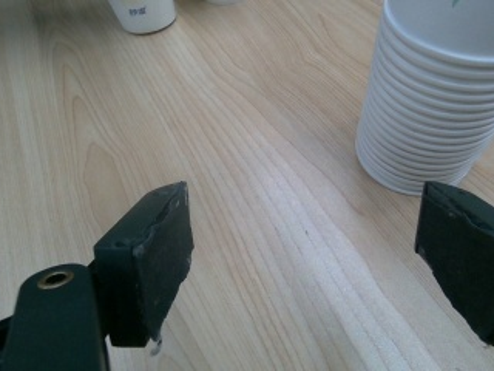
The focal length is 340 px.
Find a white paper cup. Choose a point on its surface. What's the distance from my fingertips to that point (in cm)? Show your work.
Where the fingertips would meet: at (303, 204), depth ~ 11.2 cm
White paper cup: at (147, 16), depth ~ 30.2 cm
Ahead = object depth - fingertip depth = 30.2 - 11.2 = 19.0 cm
Right of the fingertips ~ -12.6 cm
Down from the fingertips ~ -16.0 cm
Distance = sqrt(ahead**2 + right**2 + down**2) = sqrt(19.0**2 + (-12.6)**2 + (-16.0)**2) = 27.9 cm
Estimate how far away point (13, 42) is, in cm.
32.0
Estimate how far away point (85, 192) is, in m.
0.218
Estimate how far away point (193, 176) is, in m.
0.219
